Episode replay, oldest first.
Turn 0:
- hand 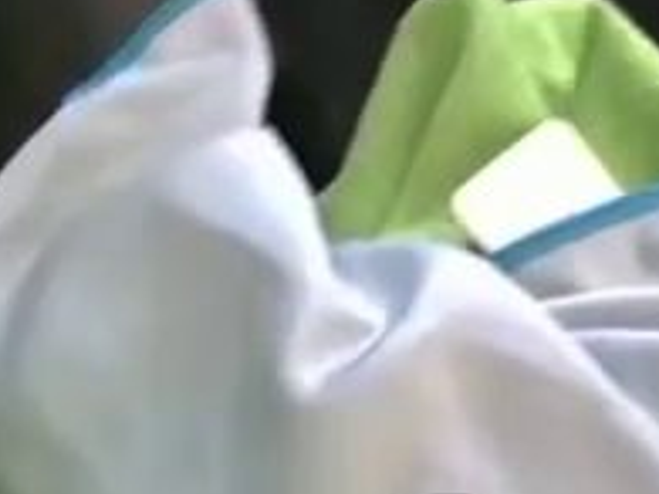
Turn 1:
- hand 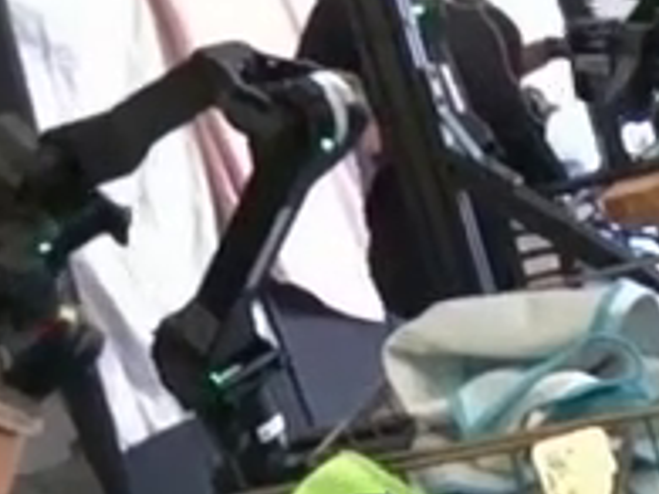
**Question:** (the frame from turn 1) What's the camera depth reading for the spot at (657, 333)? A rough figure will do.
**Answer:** 57 centimeters

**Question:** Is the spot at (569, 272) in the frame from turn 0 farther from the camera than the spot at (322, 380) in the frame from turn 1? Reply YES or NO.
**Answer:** NO

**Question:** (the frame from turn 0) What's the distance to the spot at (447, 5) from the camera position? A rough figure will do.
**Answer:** 28 centimeters

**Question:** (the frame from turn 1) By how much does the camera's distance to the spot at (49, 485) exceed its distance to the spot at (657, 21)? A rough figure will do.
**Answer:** 343 centimeters

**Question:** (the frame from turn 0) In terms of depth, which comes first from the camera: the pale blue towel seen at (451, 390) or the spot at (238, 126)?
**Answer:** the pale blue towel seen at (451, 390)

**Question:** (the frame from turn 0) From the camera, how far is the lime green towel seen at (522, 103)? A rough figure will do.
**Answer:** 27 centimeters

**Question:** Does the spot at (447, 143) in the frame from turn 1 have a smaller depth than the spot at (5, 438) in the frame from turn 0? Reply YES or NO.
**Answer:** NO

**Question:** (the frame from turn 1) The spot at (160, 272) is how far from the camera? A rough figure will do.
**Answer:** 342 centimeters

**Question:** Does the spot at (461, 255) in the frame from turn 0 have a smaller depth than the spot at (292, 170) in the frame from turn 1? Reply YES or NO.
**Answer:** YES

